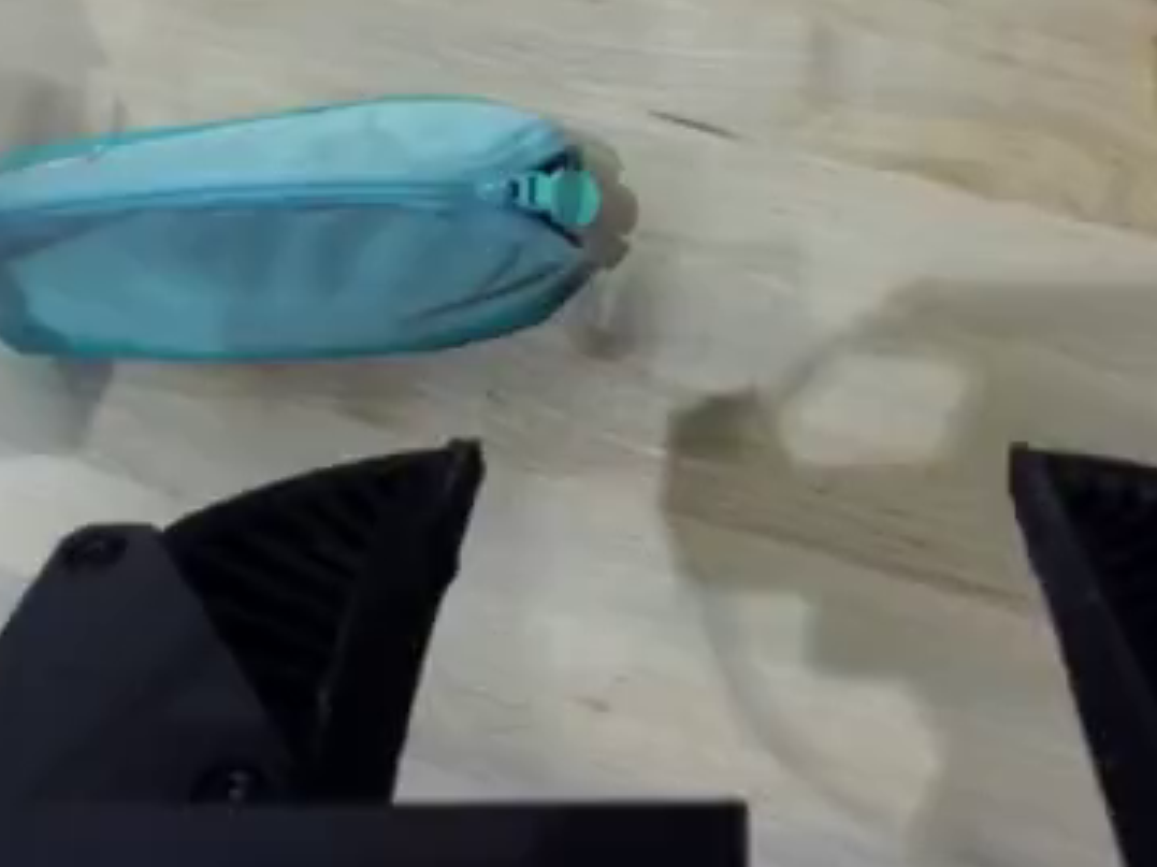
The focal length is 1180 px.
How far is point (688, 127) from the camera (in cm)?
42.2
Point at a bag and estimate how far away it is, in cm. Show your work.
Location: (252, 233)
Edge pixels: (218, 125), (241, 359)
Size in the image = sqrt((241 - 218)^2 + (359 - 125)^2) = 235 px
True size: about 7.7 cm
Depth = focal length * true size / size in the image = 1180 * 7.7 / 235 = 38.7 cm
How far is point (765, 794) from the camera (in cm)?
41.7
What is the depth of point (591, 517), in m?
0.425
